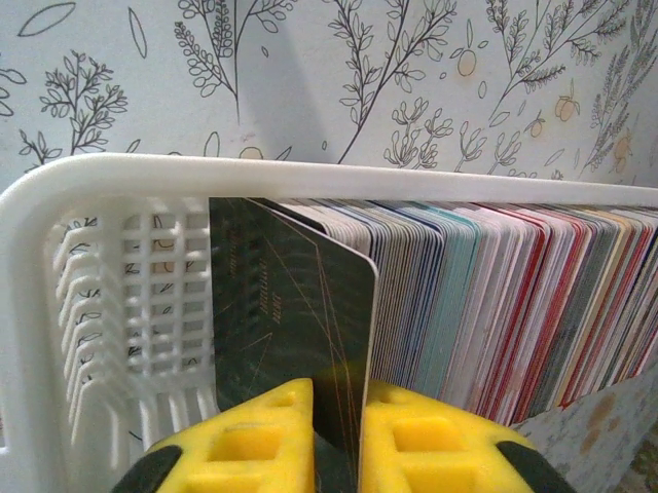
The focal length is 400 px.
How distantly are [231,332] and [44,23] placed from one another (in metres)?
0.09

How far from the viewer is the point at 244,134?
0.12 m

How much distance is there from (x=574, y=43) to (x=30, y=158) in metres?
0.20

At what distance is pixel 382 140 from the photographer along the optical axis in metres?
0.14

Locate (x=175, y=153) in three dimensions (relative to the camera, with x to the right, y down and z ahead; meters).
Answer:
(-0.045, -0.026, 0.114)

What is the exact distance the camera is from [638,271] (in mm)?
155

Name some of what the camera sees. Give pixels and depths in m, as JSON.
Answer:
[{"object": "white tray", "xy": [104, 175], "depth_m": 0.077}, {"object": "credit cards", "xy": [494, 298], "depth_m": 0.113}]

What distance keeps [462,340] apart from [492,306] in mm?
13

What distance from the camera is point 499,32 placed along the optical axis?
15.0 cm

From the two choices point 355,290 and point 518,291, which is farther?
point 518,291

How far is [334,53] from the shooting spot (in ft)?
0.41

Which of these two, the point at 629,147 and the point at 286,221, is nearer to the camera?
the point at 286,221

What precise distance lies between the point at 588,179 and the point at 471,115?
10.1 cm

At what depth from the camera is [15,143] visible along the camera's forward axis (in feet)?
0.32

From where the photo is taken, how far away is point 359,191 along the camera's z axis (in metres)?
0.11

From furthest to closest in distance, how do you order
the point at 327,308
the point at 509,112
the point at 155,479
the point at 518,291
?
the point at 509,112
the point at 518,291
the point at 327,308
the point at 155,479

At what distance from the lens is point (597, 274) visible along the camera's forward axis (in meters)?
0.14

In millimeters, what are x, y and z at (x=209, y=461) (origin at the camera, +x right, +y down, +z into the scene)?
(-19, 33, 61)
